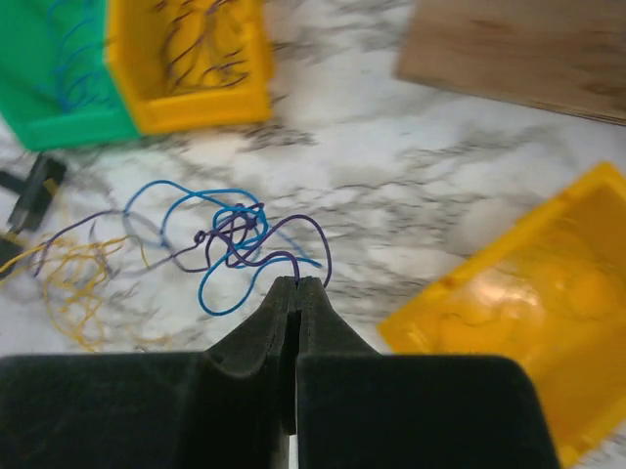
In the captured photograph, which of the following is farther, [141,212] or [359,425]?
[141,212]

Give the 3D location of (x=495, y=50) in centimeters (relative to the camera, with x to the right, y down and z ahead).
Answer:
(15.3, -15.9, 32.3)

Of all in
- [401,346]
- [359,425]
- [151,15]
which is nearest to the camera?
[359,425]

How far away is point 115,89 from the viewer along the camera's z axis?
31.7 cm

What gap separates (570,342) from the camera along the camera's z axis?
0.28 metres

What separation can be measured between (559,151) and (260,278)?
0.891 ft

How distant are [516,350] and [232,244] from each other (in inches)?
9.74

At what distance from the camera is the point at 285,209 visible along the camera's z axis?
1.122 ft

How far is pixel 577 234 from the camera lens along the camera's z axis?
29.4cm

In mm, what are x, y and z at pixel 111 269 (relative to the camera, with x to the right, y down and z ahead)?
(-193, 31, 360)

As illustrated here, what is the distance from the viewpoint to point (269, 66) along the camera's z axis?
0.35m

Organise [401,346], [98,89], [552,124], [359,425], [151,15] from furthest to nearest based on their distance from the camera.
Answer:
[98,89]
[151,15]
[552,124]
[401,346]
[359,425]

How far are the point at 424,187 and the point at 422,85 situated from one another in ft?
0.31

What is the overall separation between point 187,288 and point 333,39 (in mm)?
269

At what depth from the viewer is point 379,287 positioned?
31.8 cm

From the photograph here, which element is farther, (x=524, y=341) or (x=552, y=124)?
(x=552, y=124)

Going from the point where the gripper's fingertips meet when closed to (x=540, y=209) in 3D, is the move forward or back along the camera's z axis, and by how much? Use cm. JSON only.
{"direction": "forward", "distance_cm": 8.6}

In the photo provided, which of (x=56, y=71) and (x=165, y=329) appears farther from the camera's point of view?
(x=56, y=71)

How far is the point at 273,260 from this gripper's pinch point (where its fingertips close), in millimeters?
188

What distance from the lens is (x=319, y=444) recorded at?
0.03 meters

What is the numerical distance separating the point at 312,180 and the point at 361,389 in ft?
1.04

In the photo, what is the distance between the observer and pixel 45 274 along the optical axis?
1.215 ft

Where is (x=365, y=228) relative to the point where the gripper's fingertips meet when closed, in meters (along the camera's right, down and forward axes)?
(0.048, -0.027, 0.179)

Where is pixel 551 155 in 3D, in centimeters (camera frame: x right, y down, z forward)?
(19.4, -6.7, 31.3)

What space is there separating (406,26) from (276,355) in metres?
0.36

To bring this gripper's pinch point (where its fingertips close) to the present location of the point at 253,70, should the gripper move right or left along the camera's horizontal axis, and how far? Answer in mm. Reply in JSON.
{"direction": "left", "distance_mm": 43}

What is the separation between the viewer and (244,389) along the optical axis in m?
0.04
